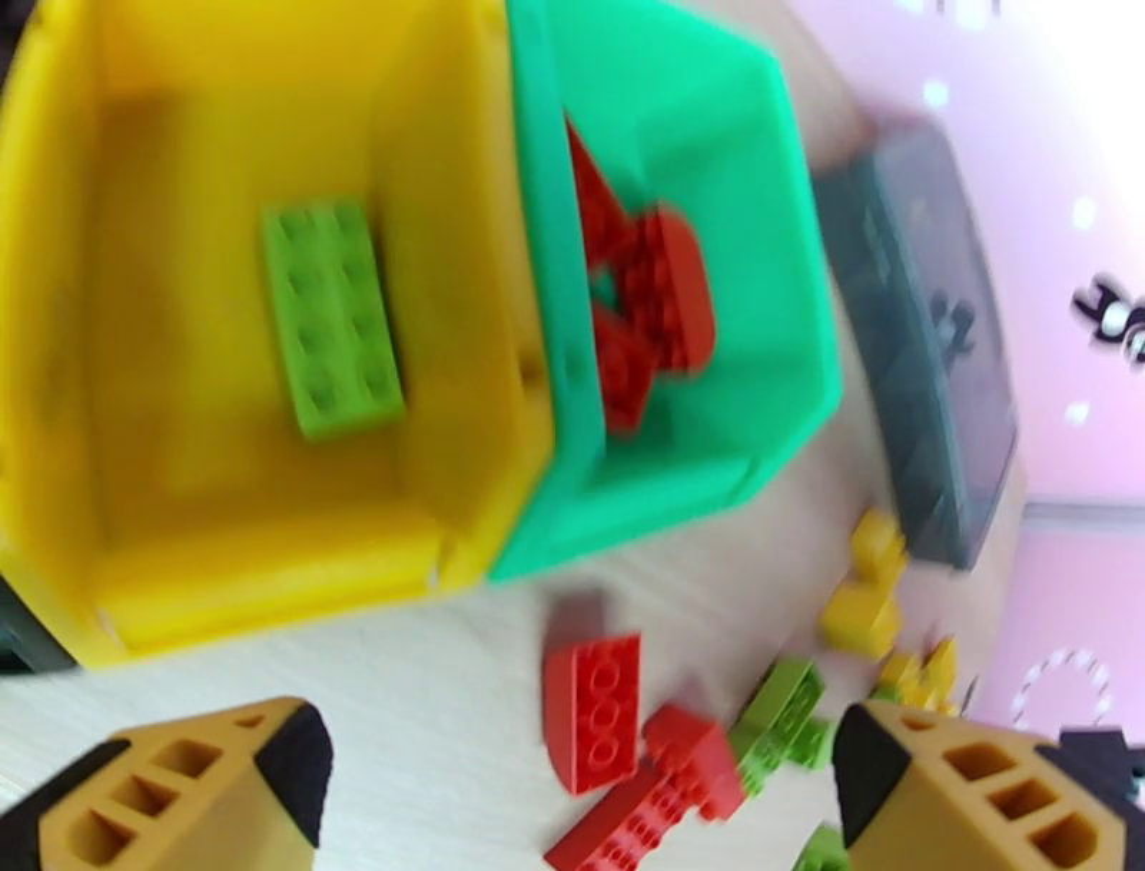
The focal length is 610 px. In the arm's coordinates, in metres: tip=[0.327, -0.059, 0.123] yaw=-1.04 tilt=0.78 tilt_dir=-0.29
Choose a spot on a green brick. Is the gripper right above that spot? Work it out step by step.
Green brick: pixel (332, 318)
Spot straight below the gripper: (374, 600)
Offset right in the picture ~ -0.020 m
Offset up in the picture ~ 0.084 m
Picture right, in the arm's axes = (cos(yaw), sin(yaw)) = (cos(-1.04), sin(-1.04)) = (0.506, -0.862)
Picture up, in the arm's axes = (-sin(yaw), cos(yaw)) = (0.862, 0.506)
Move = offset right * picture right + offset up * picture up = -0.020 * (0.506, -0.862) + 0.084 * (0.862, 0.506) = (0.062, 0.060) m
Target = tip + move = (0.327, -0.059) + (0.062, 0.060) = (0.389, 0.001) m
Distance to move = sqrt(0.062**2 + 0.060**2) = 0.086 m
Lined up (within 0.02 m)? 0.086 >= 0.02, so no
